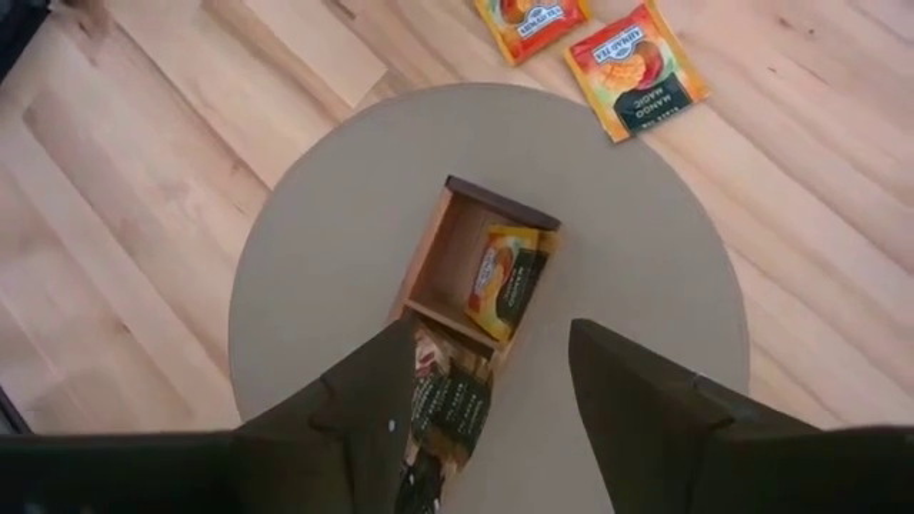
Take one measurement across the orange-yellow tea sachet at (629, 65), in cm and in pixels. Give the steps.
Real span ≈ 7.4 cm
Edge pixels: (606, 26), (663, 119)
Apparent span = sqrt((663 - 606)^2 + (119 - 26)^2) = 109 px
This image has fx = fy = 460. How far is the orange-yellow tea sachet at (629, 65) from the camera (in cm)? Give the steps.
Distance from the camera = focal length * real span / apparent span = 460 * 7.4 / 109 = 31.2 cm
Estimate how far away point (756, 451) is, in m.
0.05
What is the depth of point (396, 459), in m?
0.08
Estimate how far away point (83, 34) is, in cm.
42.4
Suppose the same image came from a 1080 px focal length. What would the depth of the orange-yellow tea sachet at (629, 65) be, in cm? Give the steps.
Distance from the camera = focal length * real span / apparent span = 1080 * 7.4 / 109 = 73.3 cm
